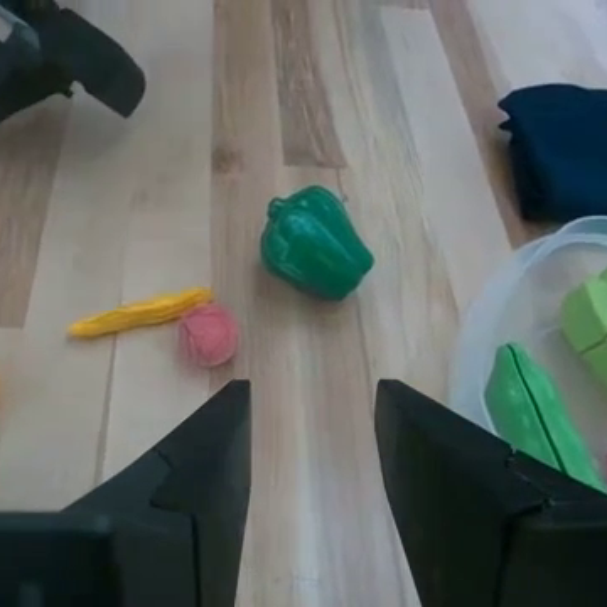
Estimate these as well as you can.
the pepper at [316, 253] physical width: 4.5 centimetres
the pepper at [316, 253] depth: 25.7 centimetres
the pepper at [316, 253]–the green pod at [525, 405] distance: 11.2 centimetres
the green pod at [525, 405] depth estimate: 23.2 centimetres
